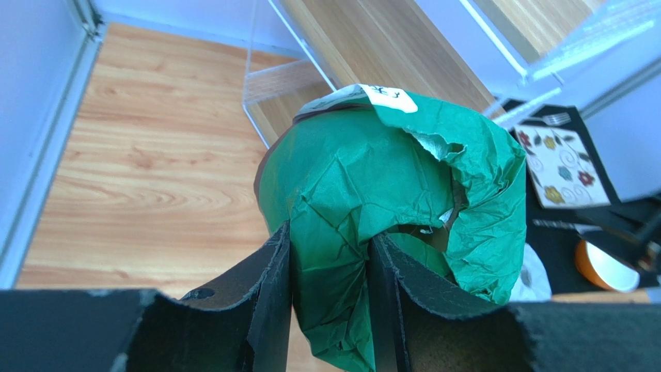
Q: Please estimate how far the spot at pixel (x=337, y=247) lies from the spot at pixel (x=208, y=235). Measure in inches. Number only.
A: 16.6
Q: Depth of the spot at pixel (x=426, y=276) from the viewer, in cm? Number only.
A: 8.8
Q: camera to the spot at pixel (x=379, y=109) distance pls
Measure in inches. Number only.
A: 4.9
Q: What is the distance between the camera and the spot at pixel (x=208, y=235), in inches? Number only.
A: 19.5
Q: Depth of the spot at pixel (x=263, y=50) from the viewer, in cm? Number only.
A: 66.7
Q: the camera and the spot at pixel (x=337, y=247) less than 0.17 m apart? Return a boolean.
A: true
